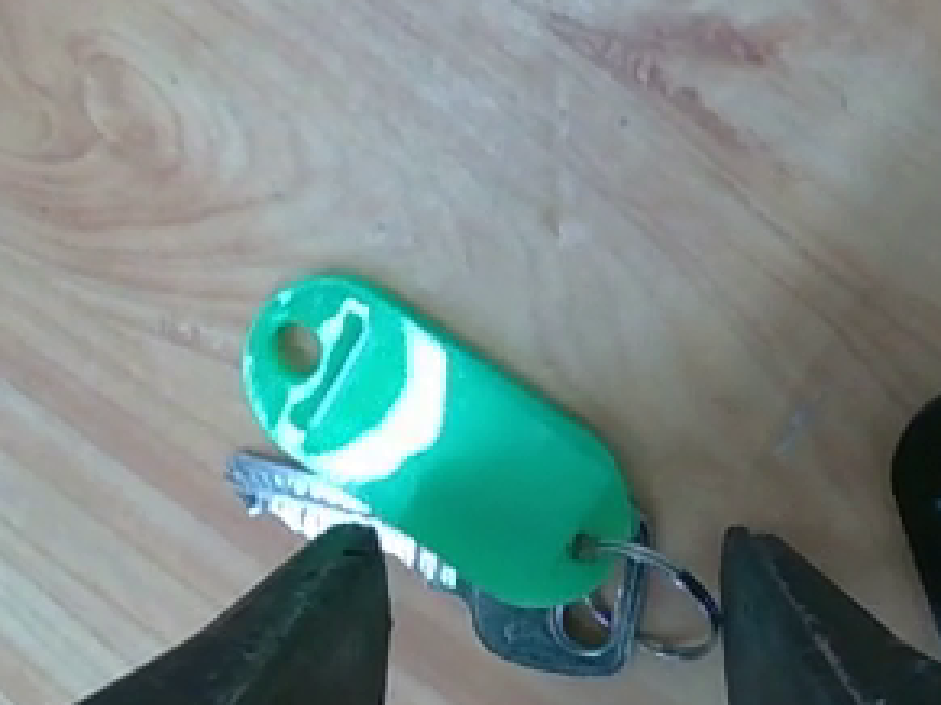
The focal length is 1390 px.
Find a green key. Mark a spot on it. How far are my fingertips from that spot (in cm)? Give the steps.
Where the fingertips would meet: pixel (519, 564), depth: about 14.9 cm
Green key: pixel (392, 412), depth: about 15.2 cm
Ahead = object depth - fingertip depth = 15.2 - 14.9 = 0.3 cm
Right of the fingertips: about -1.4 cm
Down from the fingertips: about -1.6 cm
Total distance = sqrt(ahead^2 + right^2 + down^2) = sqrt(0.3^2 + (-1.4)^2 + (-1.6)^2) = 2.1 cm
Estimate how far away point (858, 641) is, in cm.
10.7
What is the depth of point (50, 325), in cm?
17.0
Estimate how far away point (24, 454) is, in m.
0.178
